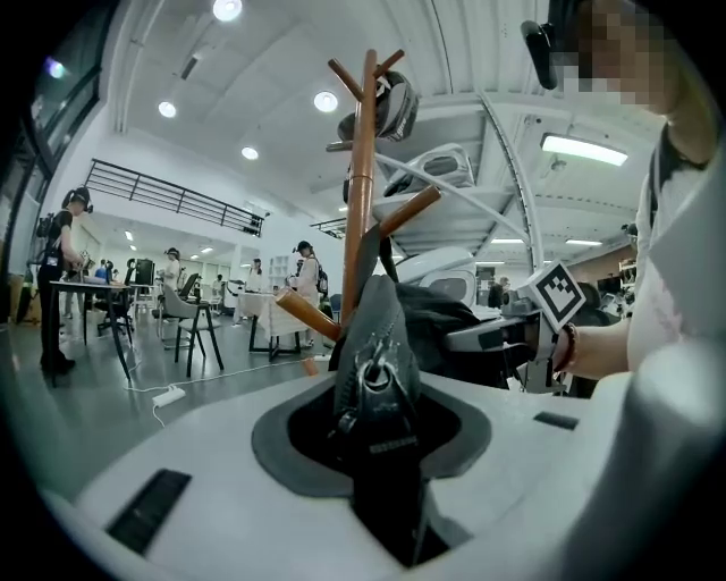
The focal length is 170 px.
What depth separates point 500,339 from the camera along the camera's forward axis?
15.4 cm

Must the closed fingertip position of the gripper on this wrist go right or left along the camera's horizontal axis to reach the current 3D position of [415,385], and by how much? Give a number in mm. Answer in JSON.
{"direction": "right", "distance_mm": 18}

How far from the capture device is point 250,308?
165.0cm

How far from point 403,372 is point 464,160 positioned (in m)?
0.677

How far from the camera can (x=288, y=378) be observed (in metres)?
1.377

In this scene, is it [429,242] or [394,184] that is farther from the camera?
[429,242]

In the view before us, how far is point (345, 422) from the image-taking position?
0.238ft

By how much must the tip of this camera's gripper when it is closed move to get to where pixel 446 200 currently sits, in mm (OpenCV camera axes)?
(282, -362, 432)

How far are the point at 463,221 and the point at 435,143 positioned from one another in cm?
43.4

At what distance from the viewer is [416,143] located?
0.696 meters

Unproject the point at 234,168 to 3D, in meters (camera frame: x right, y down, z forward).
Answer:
(-3.944, -3.559, 3.793)

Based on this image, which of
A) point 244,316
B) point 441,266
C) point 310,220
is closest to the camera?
point 441,266

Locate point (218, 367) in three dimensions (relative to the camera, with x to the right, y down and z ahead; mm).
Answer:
(-1429, 788, 1272)

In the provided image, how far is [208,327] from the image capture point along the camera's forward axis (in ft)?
3.832

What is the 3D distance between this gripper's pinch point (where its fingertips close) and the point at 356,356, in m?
0.031

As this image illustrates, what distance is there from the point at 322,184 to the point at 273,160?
169.0cm

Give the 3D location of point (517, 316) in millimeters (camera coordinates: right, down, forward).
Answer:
(179, 35, 161)

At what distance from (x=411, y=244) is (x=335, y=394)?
3.751 ft

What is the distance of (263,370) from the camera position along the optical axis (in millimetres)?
1427

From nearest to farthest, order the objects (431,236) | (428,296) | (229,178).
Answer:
(428,296) → (431,236) → (229,178)

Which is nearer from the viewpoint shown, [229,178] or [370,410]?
[370,410]

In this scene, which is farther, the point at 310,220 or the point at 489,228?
the point at 310,220

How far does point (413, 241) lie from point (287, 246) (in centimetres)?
482.3

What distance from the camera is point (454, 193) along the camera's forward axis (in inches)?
18.42

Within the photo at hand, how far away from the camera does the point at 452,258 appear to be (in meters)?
0.526

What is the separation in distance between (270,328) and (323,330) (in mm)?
1625

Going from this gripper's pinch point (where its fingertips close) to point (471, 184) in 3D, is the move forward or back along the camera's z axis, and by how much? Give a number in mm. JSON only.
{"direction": "forward", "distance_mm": 361}
